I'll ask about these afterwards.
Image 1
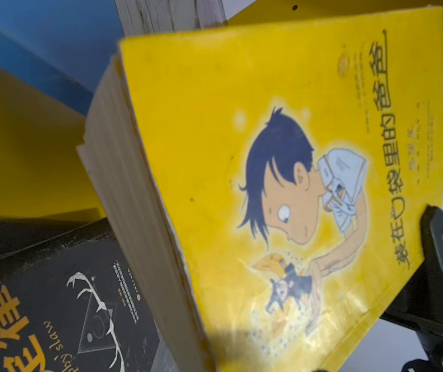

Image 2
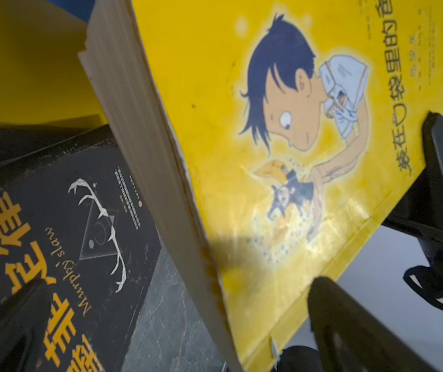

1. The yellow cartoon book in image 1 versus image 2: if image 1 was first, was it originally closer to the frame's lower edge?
Yes
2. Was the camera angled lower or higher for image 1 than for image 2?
Higher
